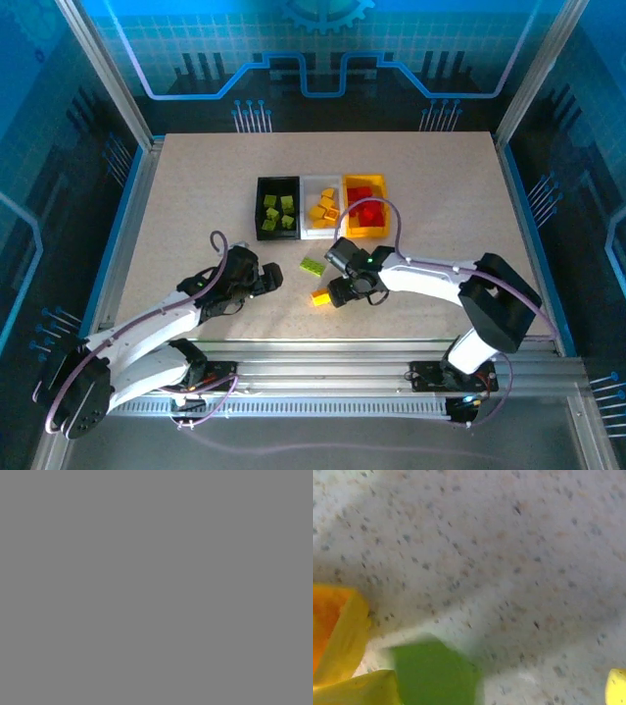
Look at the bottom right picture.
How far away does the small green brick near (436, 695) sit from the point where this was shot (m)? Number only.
0.094
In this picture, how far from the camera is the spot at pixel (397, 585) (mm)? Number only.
110
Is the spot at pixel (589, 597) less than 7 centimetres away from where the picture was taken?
No.
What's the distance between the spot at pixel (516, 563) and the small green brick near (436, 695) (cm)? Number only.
5.3
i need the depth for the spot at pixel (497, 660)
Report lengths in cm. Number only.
11.1
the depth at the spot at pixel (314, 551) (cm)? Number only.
11.2
